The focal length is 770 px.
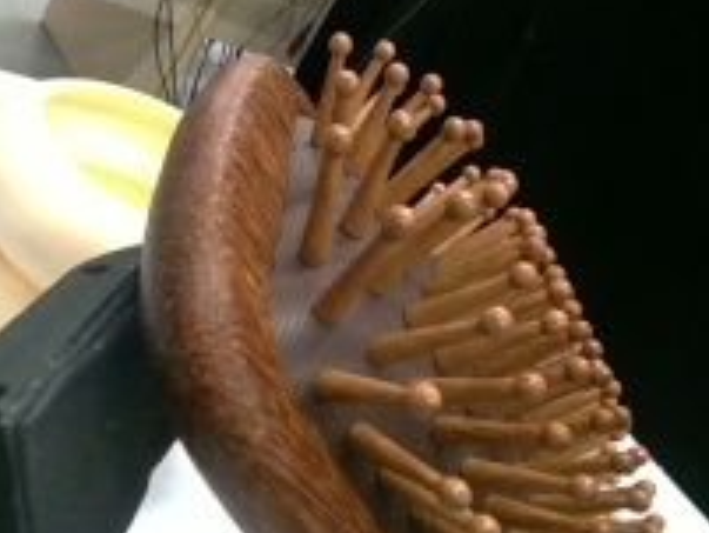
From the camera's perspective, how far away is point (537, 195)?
4.917 ft

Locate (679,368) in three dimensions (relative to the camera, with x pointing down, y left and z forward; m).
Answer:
(0.174, -0.553, 1.275)

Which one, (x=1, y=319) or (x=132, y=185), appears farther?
(x=132, y=185)

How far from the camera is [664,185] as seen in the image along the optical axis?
4.294 feet

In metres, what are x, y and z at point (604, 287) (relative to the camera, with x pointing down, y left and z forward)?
(0.038, -0.462, 1.385)

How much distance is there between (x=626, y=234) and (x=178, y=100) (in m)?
1.043

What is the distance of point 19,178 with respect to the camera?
0.205 meters

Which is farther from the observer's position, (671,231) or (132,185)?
(671,231)

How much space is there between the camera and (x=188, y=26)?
164.6 cm

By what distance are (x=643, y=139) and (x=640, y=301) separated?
29.2 cm

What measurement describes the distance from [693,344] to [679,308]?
6.4 cm

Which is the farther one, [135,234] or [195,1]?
[195,1]

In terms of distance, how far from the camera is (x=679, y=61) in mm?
1290

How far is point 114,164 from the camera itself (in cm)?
25.4

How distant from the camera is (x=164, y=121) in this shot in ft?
0.877

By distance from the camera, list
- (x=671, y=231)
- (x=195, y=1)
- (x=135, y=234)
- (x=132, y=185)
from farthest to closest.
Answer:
(x=195, y=1)
(x=671, y=231)
(x=132, y=185)
(x=135, y=234)

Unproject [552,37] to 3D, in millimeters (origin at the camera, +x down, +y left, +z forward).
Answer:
(-457, -394, 1484)

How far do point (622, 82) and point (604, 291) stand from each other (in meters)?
0.386

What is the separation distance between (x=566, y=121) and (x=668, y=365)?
19.63 inches

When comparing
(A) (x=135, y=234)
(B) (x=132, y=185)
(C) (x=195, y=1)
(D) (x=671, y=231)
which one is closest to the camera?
(A) (x=135, y=234)

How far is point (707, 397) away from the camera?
4.058 feet

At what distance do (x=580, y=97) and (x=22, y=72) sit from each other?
1.240 metres

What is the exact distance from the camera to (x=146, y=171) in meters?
0.264
